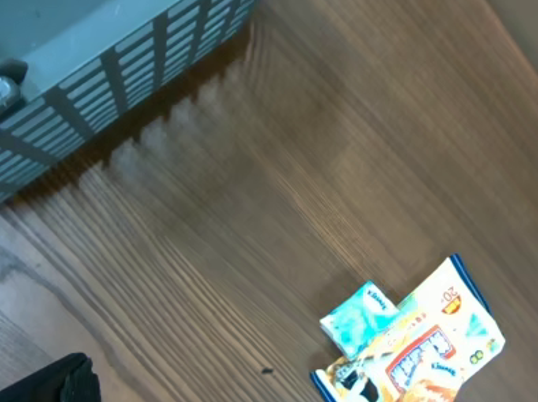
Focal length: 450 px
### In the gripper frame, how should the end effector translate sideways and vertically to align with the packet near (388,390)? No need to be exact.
It's 7cm to the right and 31cm down.

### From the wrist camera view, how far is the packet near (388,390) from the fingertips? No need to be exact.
It's 43cm.

